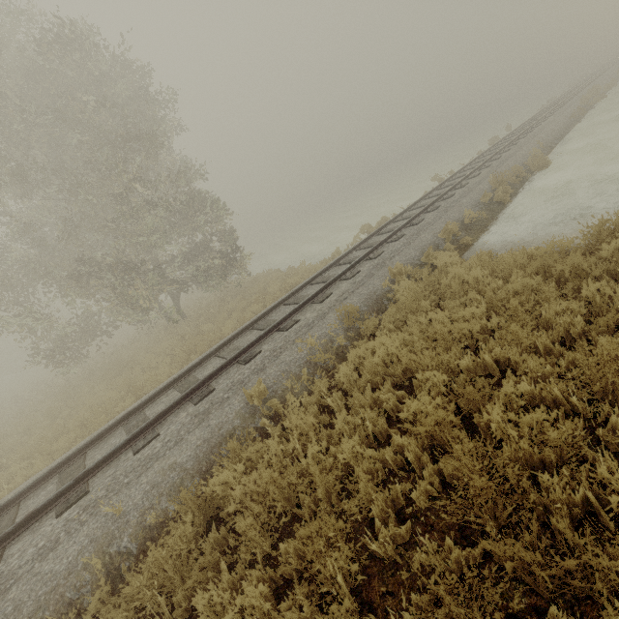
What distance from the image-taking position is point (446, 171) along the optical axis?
101 ft

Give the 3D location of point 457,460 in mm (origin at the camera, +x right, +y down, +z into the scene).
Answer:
(1584, 1615, 3303)

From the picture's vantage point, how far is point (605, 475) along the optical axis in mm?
2451

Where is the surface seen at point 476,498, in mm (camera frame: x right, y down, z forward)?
(1517, 1719, 2814)

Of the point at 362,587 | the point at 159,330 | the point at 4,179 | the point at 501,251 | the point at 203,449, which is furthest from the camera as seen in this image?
the point at 159,330

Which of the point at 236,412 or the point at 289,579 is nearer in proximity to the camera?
the point at 289,579

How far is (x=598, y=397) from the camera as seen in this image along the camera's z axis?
3.39m

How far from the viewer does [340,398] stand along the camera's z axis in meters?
5.61

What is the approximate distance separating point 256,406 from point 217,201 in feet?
37.7

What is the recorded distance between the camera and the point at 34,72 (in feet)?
39.1

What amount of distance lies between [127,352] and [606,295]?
19.9m

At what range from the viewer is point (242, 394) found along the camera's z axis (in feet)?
21.5

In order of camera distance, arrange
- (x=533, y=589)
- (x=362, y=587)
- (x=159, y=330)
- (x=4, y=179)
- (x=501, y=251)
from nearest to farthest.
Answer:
(x=533, y=589), (x=362, y=587), (x=501, y=251), (x=4, y=179), (x=159, y=330)

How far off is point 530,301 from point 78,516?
326 inches

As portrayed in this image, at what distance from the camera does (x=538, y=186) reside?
12.2 metres

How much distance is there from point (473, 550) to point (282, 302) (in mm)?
8436

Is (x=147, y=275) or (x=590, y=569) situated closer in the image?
(x=590, y=569)

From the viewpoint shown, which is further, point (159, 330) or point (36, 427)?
point (159, 330)

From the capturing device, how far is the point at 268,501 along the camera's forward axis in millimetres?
3844

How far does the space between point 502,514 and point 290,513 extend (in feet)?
8.41

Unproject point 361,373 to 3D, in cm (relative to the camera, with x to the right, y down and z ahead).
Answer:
(98, 122, 585)
